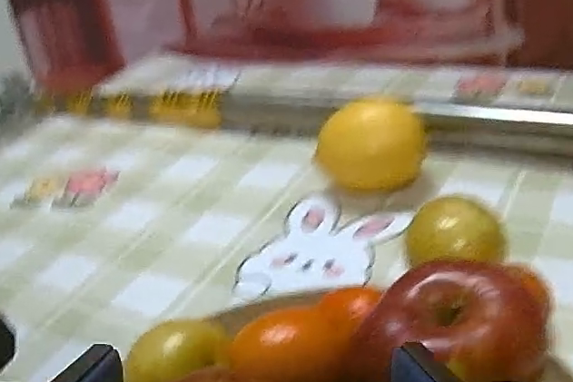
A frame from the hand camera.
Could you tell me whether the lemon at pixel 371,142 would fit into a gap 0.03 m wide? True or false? False
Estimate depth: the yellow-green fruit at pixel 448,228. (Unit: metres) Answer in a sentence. The camera is separated from the yellow-green fruit at pixel 448,228 by 0.283 m.
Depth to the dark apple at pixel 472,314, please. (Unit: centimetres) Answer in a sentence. The dark apple at pixel 472,314 has a depth from the camera of 20.0 cm.
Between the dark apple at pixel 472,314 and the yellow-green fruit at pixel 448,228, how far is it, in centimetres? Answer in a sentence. Measured point to point, the yellow-green fruit at pixel 448,228 and the dark apple at pixel 472,314 are 8.7 cm apart.
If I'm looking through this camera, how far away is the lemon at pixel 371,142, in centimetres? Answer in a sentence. In camera coordinates, the lemon at pixel 371,142 has a depth of 36.4 cm.
